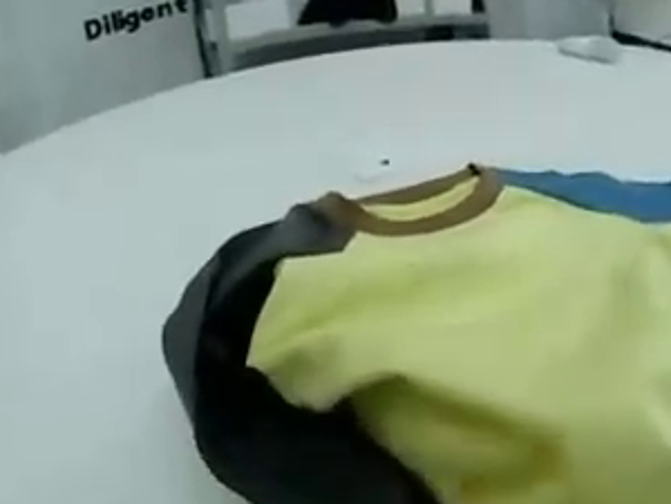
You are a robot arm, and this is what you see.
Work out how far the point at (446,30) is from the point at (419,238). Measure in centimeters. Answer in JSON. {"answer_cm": 265.9}
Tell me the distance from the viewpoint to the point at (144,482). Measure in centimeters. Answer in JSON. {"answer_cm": 16.4}
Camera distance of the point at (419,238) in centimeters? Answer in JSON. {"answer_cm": 27.3}
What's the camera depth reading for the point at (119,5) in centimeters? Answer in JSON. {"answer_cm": 195.3}
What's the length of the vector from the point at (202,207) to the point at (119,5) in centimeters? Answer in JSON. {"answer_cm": 223.0}
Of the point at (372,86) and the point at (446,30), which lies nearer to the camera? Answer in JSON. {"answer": "point at (372,86)"}
